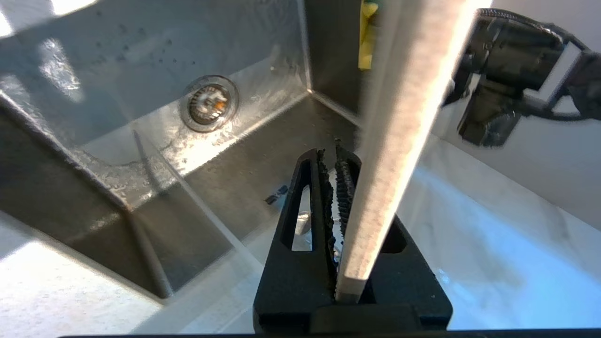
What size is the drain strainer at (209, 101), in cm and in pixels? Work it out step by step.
Physical size ≈ 11.9 cm
Edge pixels: (184, 122), (233, 83)
Apparent size = sqrt((233 - 184)^2 + (122 - 83)^2) = 63 px
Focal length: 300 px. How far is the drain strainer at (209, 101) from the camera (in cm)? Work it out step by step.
Distance from the camera = focal length * physical size / apparent size = 300 * 11.9 / 63 = 56.7 cm
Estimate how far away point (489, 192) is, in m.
0.70
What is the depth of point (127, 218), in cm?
56.6
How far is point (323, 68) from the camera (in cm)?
65.8
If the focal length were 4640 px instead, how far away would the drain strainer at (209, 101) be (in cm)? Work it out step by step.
Distance from the camera = focal length * physical size / apparent size = 4640 * 11.9 / 63 = 876.4 cm
